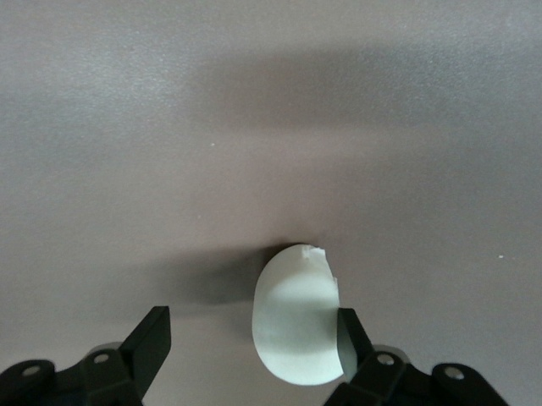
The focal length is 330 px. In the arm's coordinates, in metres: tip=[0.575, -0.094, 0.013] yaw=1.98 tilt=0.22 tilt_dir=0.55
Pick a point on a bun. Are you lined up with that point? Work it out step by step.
Bun: at (296, 315)
Where the gripper would land: (253, 330)
Gap right in the picture ≈ 0.020 m
Gap up in the picture ≈ 0.021 m
Picture right, in the arm's axes = (cos(yaw), sin(yaw)) = (cos(1.98), sin(1.98)) = (-0.398, 0.917)
Picture up, in the arm's axes = (-sin(yaw), cos(yaw)) = (-0.917, -0.398)
Move = gap right × picture right + gap up × picture up = 0.020 × (-0.398, 0.917) + 0.021 × (-0.917, -0.398) = (-0.027, 0.010) m
New position = tip + move = (0.575, -0.094) + (-0.027, 0.010) = (0.548, -0.084) m
Distance to move = √((-0.027)² + 0.010²) = 0.029 m
Lined up (within 0.02 m)? 0.029 ≥ 0.02, so no
